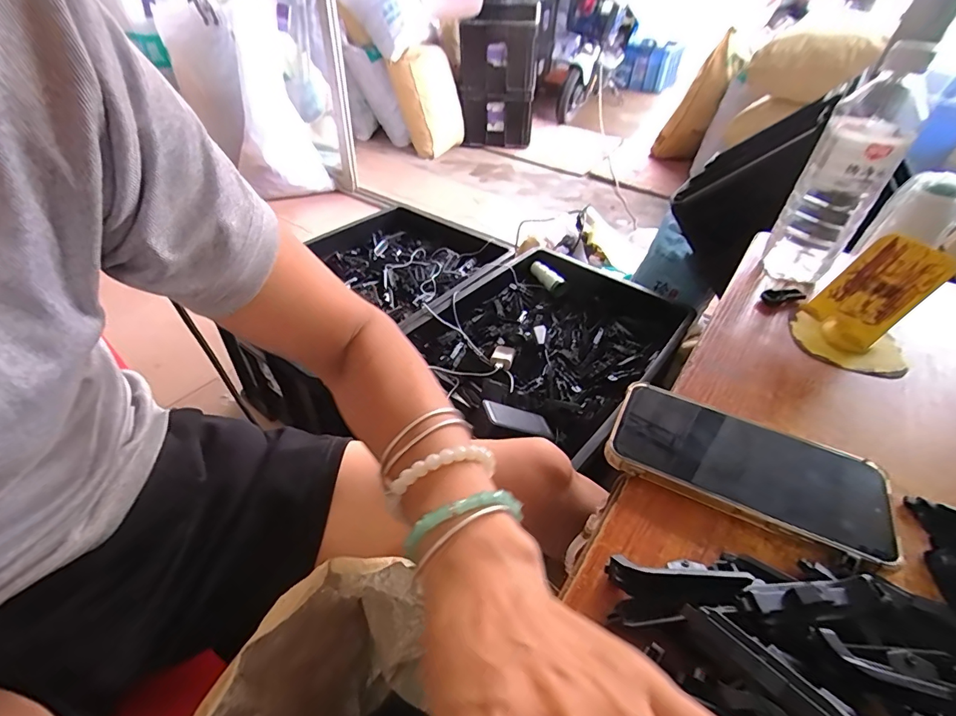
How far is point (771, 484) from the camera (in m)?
0.297
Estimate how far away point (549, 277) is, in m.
1.054
